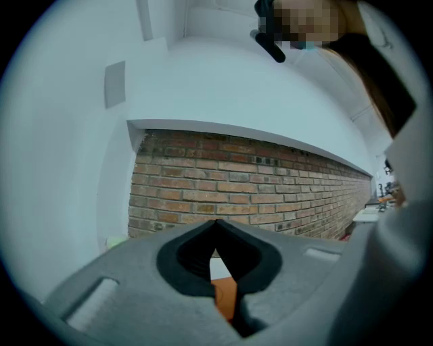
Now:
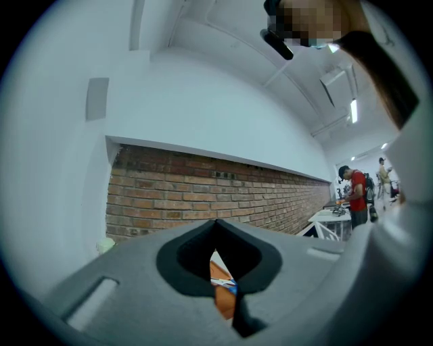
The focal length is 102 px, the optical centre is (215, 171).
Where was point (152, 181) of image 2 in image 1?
[181, 168]
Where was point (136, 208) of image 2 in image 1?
[162, 199]
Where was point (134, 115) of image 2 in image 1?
[157, 97]
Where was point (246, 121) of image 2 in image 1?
[285, 98]
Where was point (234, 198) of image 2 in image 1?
[278, 189]
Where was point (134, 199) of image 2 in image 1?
[160, 189]
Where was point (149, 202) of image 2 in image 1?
[177, 192]
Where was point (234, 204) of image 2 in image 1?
[278, 197]
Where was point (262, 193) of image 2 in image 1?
[310, 184]
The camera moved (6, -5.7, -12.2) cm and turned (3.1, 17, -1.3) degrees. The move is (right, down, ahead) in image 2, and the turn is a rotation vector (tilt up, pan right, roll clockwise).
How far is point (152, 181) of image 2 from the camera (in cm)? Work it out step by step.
Match in image 1: (181, 168)
Lens distortion: too large to triangulate
Depth ≈ 57.3 cm
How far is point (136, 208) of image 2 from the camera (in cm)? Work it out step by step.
Match in image 1: (162, 199)
Lens distortion: too large to triangulate
Depth ≈ 48.9 cm
